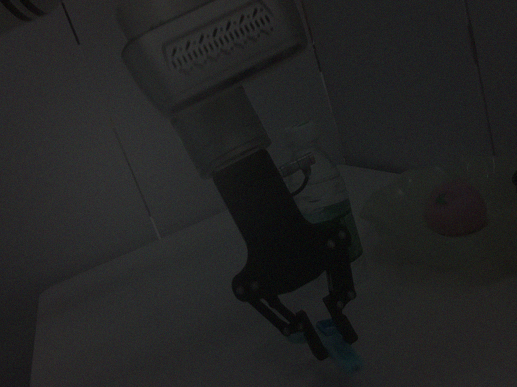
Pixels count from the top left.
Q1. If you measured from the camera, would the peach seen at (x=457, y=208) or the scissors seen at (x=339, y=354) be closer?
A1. scissors

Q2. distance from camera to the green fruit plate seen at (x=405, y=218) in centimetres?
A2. 59.0

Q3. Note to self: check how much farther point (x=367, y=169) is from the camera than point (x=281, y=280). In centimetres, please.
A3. 57.2

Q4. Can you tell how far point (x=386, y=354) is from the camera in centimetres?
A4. 40.6

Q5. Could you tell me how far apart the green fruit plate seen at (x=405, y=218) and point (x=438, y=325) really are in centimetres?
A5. 19.1

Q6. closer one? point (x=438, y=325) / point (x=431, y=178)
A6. point (x=438, y=325)

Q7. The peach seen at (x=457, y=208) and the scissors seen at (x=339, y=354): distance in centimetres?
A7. 25.7

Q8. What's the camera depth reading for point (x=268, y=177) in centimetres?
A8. 31.8

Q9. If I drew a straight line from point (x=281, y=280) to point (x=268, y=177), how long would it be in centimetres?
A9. 7.0

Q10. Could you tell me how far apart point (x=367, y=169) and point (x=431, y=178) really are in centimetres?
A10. 28.7

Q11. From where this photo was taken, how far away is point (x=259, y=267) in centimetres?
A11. 32.3

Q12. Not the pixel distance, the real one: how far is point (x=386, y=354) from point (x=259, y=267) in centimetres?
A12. 15.7

